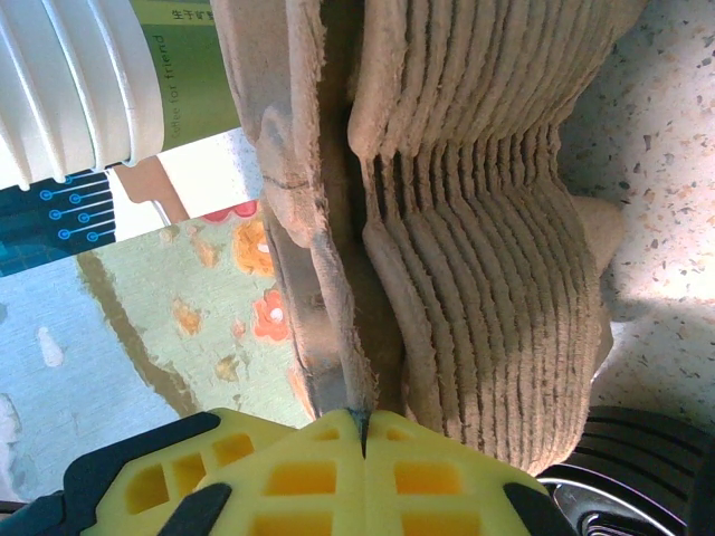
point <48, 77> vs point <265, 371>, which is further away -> Point <265, 371>.
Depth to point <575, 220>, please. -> 11.6 cm.
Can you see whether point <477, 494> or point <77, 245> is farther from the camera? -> Point <77, 245>.
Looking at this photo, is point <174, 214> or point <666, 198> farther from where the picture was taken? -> Point <174, 214>.
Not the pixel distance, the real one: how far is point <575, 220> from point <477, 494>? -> 8.2 cm.
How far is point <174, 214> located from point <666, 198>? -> 54.8 cm.
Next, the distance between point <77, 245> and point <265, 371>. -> 67.6 cm.
